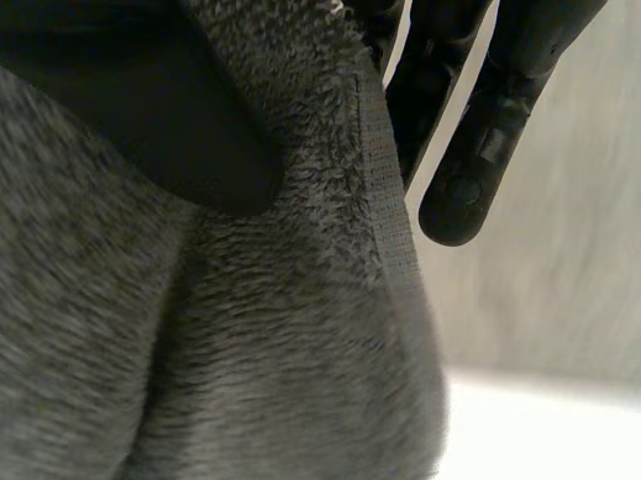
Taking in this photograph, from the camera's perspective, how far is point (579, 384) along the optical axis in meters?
0.583

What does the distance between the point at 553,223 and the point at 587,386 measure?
0.194 meters

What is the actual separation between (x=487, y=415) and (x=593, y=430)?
4.02 inches

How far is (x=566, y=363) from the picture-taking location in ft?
1.930

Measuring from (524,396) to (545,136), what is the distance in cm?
30.9

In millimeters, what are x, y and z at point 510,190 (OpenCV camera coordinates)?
(230, -60, 597)

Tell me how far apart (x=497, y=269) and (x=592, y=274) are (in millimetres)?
103

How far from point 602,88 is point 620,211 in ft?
0.448

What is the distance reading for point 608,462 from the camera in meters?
0.444

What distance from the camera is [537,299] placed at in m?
0.596

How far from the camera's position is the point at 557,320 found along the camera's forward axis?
58.7cm

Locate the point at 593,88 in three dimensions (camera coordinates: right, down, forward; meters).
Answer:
(0.300, -0.167, 0.540)

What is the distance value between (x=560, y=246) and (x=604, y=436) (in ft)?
0.674

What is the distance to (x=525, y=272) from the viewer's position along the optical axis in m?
0.600

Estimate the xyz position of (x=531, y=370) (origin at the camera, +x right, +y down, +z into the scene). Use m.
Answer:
(0.259, 0.161, 0.609)

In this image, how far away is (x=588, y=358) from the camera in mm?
575

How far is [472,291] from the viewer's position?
2.082 ft

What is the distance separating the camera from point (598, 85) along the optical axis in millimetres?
538
